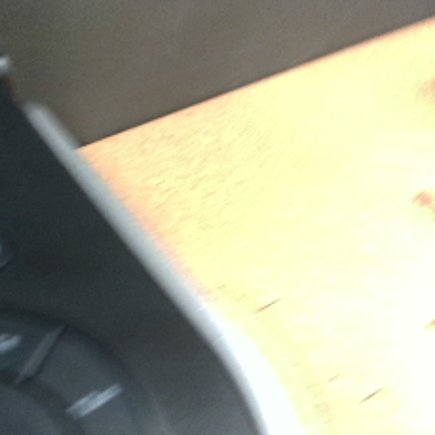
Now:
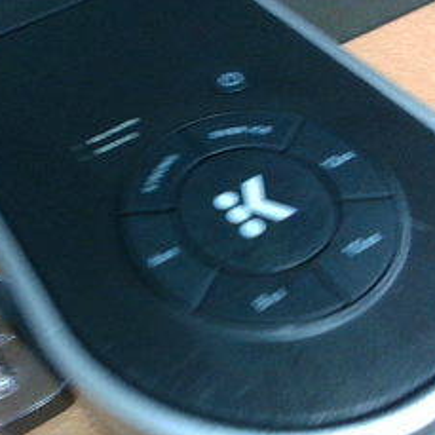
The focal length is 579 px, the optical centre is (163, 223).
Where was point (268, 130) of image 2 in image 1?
[12, 344]
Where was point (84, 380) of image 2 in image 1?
out of view
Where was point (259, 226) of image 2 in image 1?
out of view
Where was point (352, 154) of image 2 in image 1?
[116, 390]
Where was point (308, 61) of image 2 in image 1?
[85, 232]
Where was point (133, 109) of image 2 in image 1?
out of view
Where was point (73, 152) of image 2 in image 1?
out of view
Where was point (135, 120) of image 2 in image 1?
out of view
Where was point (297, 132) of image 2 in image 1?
[50, 349]
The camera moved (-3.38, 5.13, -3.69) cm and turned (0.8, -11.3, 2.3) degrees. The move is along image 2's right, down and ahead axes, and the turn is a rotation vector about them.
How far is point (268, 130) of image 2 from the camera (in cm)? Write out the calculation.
In image 1: (12, 344)
Lens distortion: small
With the camera's turn undone = (12, 344) rotated by (-0.8, 11.3, -2.3) degrees = (134, 352)
Shift in y = 352 - 130 = 222 px
Pixels from centre = 352 - 223 = 129 px
Depth = (focal length * move down - pixels from centre * move ahead) / shift = (579 * 5.13 - 129 * (-3.69)) / 222 = (2970.27 - (-476.01)) / 222 = 3446.28 / 222 = 15.5 cm
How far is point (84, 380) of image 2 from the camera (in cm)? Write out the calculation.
In image 1: out of view, so can't triangulate
Depth by eye ~ 12.2 cm
